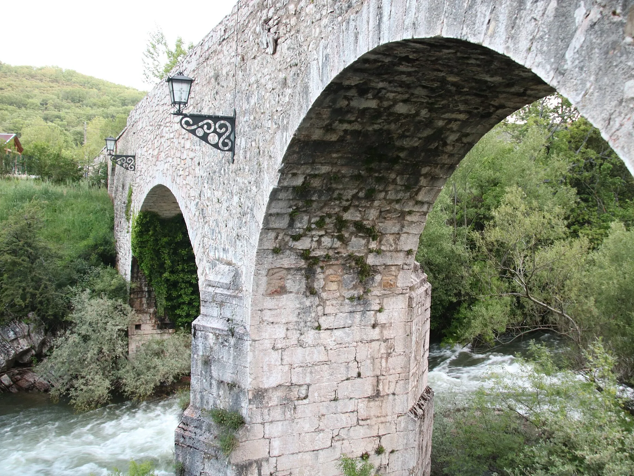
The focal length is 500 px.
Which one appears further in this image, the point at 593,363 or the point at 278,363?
the point at 593,363

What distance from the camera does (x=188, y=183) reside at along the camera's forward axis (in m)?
6.34

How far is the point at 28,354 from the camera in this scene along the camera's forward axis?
10205 millimetres

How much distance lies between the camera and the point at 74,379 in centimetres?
972

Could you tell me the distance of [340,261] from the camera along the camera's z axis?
15.4 ft

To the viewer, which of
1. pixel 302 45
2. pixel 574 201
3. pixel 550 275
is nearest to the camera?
pixel 302 45

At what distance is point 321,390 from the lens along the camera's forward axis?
465 cm

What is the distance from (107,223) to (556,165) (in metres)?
12.4

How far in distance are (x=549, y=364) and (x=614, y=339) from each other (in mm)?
2196

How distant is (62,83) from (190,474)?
49525 millimetres

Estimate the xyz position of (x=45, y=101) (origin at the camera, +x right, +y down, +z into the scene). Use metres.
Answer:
(-21.61, -10.86, 39.84)

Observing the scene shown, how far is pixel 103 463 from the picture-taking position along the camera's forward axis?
24.1ft

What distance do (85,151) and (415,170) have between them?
953 inches

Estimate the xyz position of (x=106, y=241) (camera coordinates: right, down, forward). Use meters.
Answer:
(-5.48, 0.08, 13.02)

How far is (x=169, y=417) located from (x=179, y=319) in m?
2.36

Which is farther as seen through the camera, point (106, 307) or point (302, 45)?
point (106, 307)

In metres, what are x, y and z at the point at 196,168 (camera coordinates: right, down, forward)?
(-1.44, -0.83, 5.99)

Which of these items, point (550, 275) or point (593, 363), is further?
point (550, 275)

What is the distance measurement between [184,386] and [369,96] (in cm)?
824

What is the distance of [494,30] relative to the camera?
1.88m

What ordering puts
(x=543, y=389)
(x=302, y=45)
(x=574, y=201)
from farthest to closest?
(x=574, y=201) → (x=543, y=389) → (x=302, y=45)

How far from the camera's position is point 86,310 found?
1011 centimetres

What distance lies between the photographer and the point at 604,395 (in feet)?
16.7
